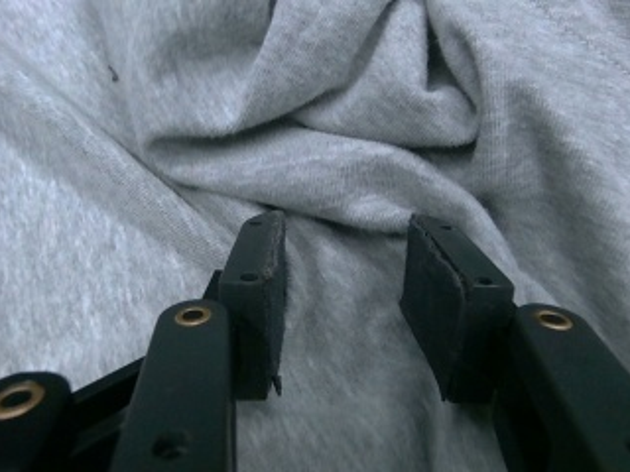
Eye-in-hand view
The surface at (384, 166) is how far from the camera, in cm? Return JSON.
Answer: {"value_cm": 11.4}
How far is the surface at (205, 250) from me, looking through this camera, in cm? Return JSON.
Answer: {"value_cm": 11.8}
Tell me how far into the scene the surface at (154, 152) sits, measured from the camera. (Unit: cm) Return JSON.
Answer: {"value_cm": 12.5}
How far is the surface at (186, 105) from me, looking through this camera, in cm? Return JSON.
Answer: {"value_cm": 11.8}
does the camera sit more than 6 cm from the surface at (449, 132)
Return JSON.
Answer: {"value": true}
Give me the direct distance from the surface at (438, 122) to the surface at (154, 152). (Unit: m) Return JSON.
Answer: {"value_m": 0.083}
